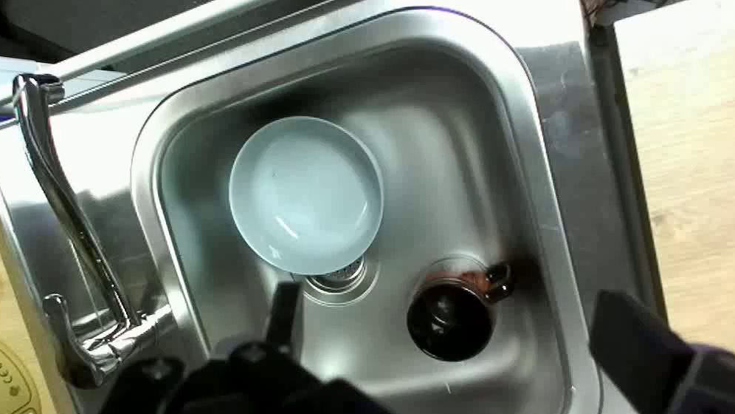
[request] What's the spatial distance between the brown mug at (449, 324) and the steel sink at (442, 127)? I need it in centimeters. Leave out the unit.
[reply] 21.9
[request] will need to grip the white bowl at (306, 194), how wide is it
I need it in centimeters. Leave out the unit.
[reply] 18.4
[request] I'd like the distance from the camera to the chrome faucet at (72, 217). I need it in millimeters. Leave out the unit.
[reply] 465
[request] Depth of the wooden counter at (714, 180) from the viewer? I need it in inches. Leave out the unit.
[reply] 17.8
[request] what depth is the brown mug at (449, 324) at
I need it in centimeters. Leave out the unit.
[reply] 57.6
